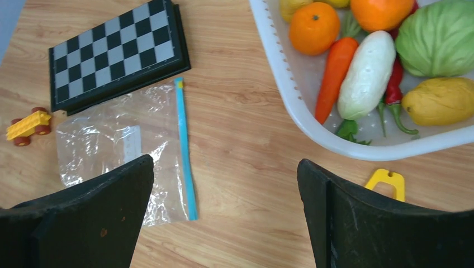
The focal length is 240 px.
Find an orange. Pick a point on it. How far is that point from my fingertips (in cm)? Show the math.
Where the fingertips would meet: at (224, 161), depth ≈ 14.9 cm
Orange: at (314, 24), depth ≈ 34.0 cm
Forward = object depth − fingertip depth = 34.0 − 14.9 = 19.1 cm
Right of the fingertips ≈ 12.1 cm
Down from the fingertips ≈ -17.2 cm
Total distance = √(forward² + right² + down²) = √(19.1² + 12.1² + (-17.2)²) = 28.4 cm
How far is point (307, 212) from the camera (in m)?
0.13
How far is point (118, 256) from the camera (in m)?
0.10
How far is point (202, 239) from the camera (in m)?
0.40
